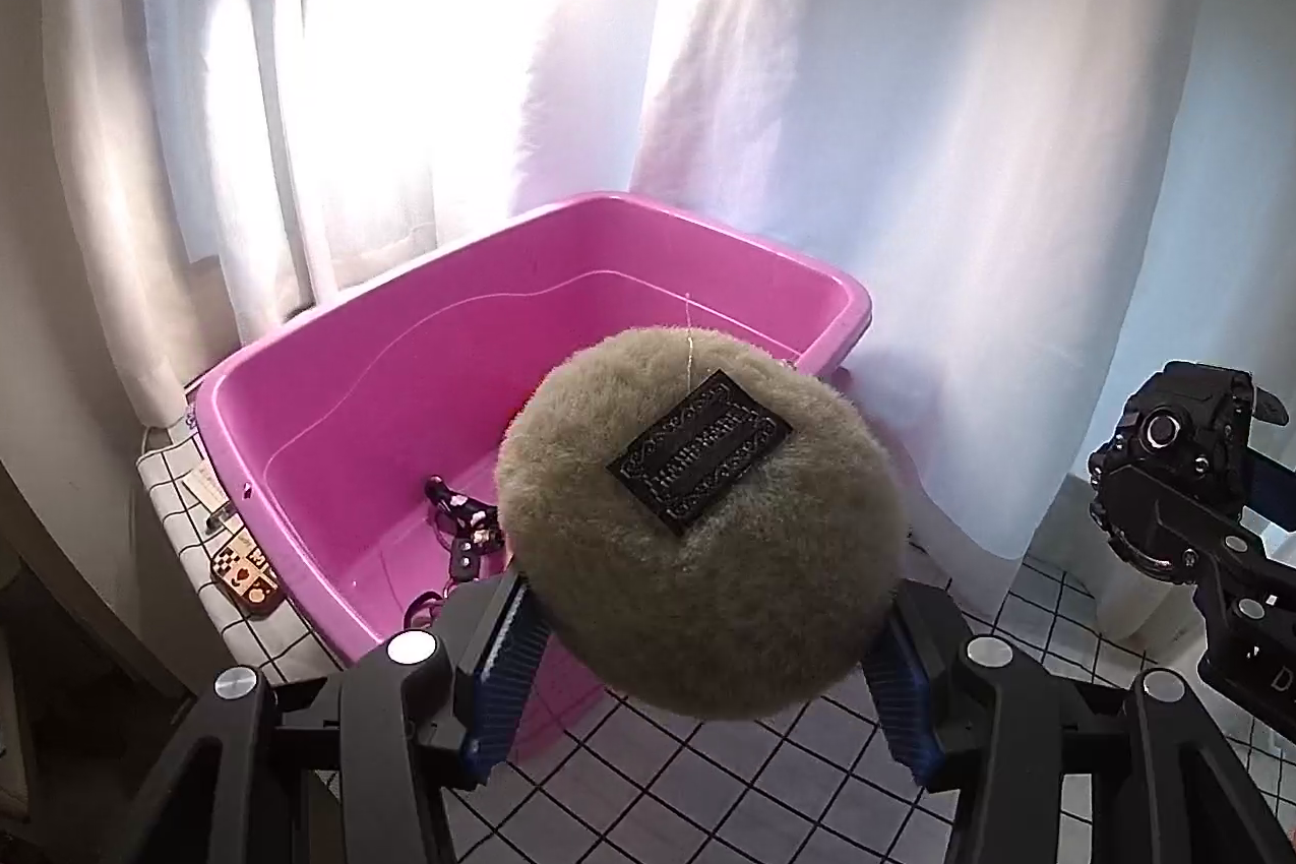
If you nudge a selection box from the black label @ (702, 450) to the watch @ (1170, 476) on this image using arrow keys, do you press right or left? Right.
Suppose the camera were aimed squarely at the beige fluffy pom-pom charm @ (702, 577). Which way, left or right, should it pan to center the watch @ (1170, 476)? Right.
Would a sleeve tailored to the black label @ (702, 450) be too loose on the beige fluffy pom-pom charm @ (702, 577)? No.
